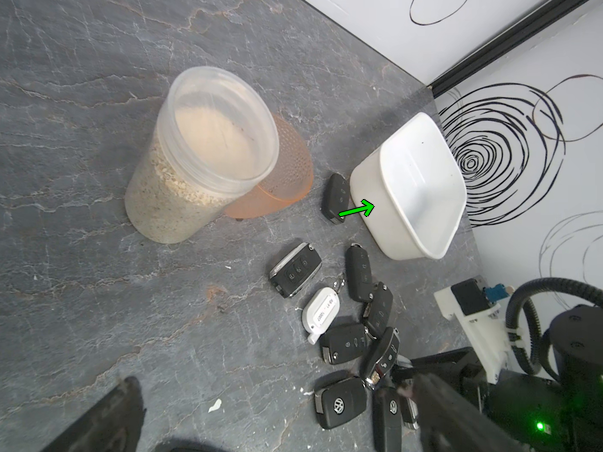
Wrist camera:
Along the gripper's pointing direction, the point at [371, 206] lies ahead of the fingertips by 28.7 centimetres.
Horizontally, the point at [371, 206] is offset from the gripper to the right.
